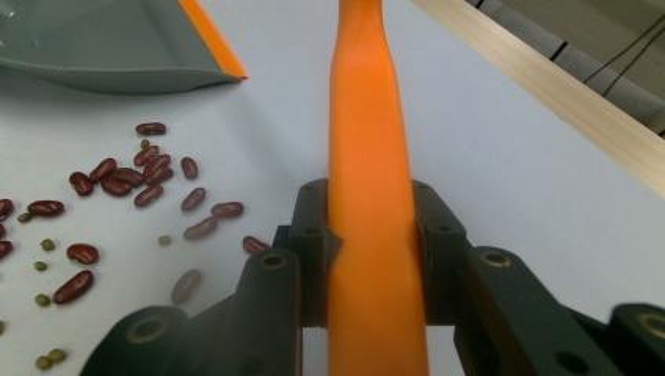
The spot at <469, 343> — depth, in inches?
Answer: About 2.7 in.
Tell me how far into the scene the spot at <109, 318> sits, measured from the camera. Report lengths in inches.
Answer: Around 5.6 in.
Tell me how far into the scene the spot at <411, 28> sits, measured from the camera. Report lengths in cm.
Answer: The depth is 30.0 cm.
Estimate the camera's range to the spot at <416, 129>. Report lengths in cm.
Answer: That's 23.0 cm.
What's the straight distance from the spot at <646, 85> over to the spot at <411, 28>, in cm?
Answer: Looks like 112.9 cm.
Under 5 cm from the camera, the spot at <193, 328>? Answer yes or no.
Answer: No.
